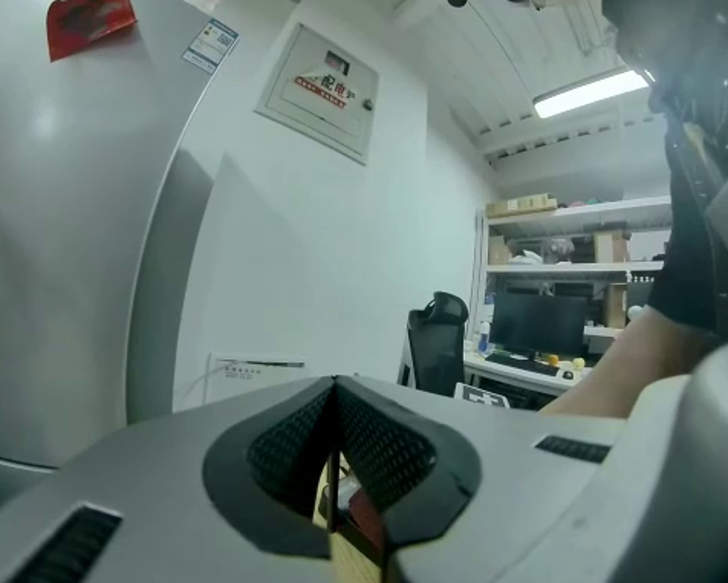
Given the black office chair at (433, 338) and the framed notice at (326, 91), the farther one from the lens is the black office chair.
Measured in 3D, the distance from the black office chair at (433, 338) to the monitor at (542, 322) is 823 millimeters.
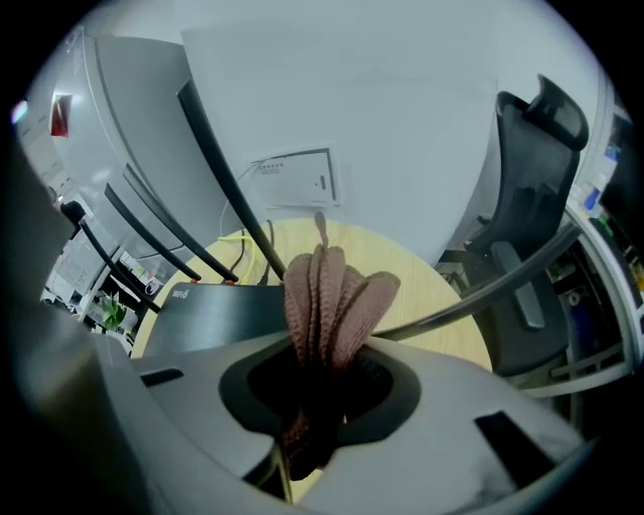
Given the spot at pixel (249, 322) and the folded brown cloth at (327, 301), the farther one from the lens is the spot at pixel (249, 322).
Measured in 3D, the distance from the spot at pixel (306, 141) to the folded brown cloth at (327, 301) is 487 millimeters.
